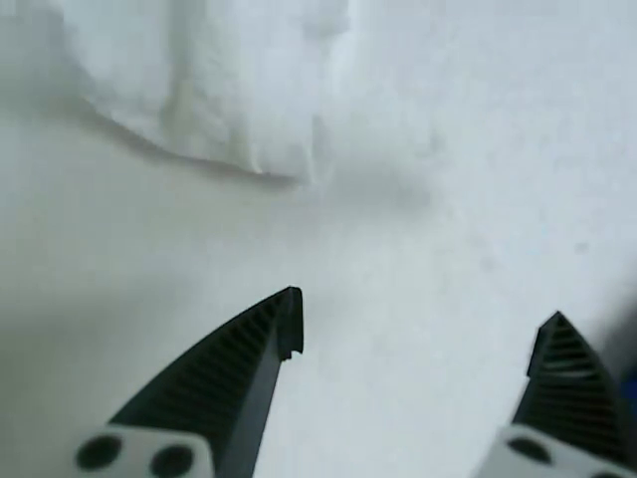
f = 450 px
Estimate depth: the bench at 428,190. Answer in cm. around 16.8 centimetres
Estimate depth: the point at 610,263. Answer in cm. around 17.9 centimetres
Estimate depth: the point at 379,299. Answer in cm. around 16.6 centimetres
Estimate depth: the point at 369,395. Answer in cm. around 16.5 centimetres
